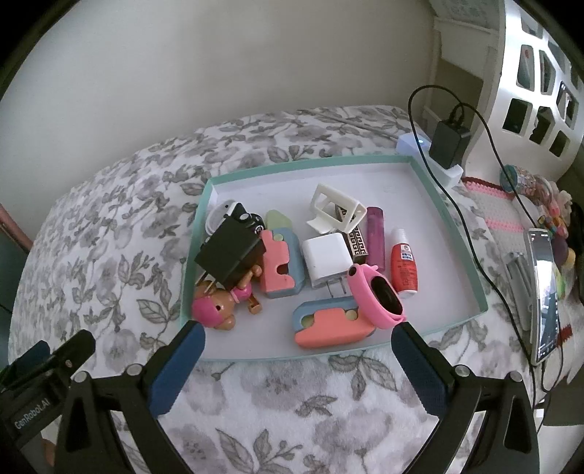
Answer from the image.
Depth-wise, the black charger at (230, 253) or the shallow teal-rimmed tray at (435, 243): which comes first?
the black charger
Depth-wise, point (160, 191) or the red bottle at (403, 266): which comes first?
the red bottle at (403, 266)
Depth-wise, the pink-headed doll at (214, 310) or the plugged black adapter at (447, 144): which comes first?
the pink-headed doll
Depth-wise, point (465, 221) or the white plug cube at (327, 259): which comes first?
the white plug cube at (327, 259)
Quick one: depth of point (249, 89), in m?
about 0.412 m
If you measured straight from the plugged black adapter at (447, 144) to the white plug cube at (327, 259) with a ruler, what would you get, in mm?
about 240 mm
